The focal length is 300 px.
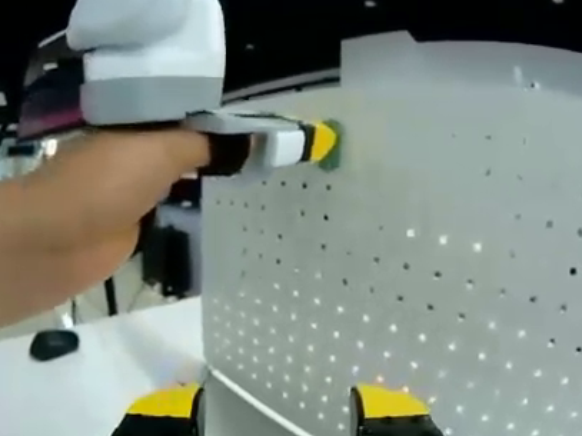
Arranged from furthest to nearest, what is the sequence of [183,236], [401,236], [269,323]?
[183,236] > [269,323] > [401,236]

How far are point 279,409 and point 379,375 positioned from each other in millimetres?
154

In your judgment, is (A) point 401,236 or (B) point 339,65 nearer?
(A) point 401,236

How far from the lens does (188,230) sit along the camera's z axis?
253.3 cm

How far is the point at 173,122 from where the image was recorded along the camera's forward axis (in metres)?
0.131

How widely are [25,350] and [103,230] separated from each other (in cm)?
49.4

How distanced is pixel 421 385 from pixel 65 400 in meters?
0.426

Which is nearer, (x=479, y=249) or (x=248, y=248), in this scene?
(x=479, y=249)

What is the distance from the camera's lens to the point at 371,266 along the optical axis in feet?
0.771

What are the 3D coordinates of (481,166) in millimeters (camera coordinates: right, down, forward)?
(129, -38, 175)

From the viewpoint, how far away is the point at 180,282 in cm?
254.6

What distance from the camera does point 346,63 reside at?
109.46 inches

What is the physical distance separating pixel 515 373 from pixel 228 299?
1.050 ft

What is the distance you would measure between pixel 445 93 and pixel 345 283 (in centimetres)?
17.5

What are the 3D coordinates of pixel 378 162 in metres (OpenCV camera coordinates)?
(0.068, -0.044, 0.227)

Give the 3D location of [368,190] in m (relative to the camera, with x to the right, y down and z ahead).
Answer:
(0.061, -0.022, 0.234)

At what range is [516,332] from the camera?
0.515 ft

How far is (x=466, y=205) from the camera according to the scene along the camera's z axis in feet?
0.603

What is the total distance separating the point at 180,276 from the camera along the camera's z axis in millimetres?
2546

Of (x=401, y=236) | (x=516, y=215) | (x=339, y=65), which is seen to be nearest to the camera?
(x=516, y=215)

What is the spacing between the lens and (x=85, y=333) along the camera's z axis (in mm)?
438

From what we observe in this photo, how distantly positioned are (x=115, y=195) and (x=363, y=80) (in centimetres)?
303.0

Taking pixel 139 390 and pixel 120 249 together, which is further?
pixel 139 390
